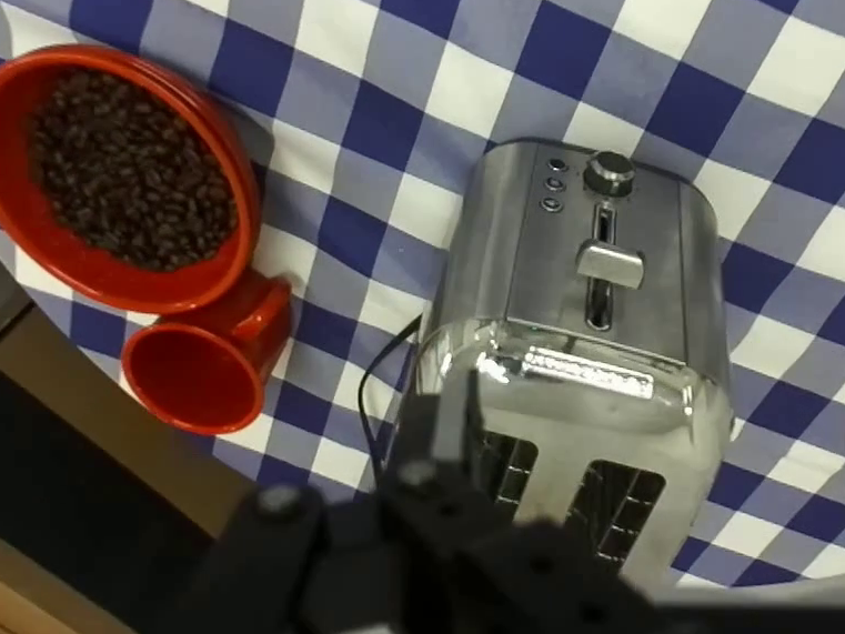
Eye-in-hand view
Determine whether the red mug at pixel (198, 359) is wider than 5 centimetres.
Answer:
yes
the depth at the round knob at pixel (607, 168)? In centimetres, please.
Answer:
41.2 centimetres
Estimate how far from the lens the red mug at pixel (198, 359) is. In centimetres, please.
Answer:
54.0 centimetres
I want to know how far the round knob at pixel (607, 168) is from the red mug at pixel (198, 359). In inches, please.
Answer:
12.0 inches
